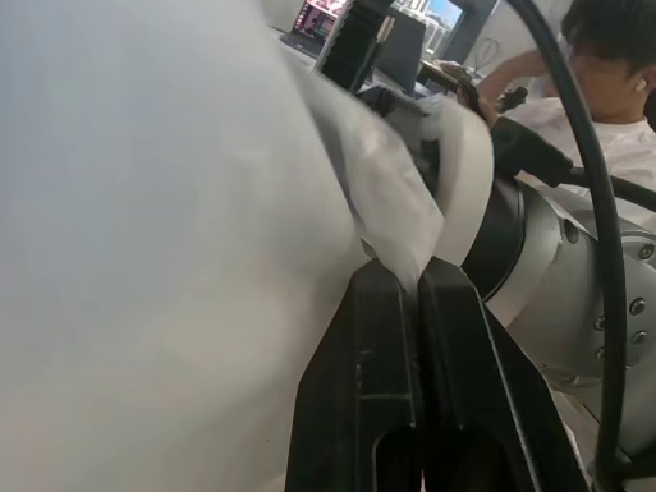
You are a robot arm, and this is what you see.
Checking: how far is point (302, 248) from my camera right now? No need to be exact.
It's about 88 mm away.
Depth estimate for point (611, 8), please. No need to be exact.
Close to 850 mm.
Estimate the distance from the camera to point (281, 300). No need to be exact.
It's roughly 90 mm from the lens.
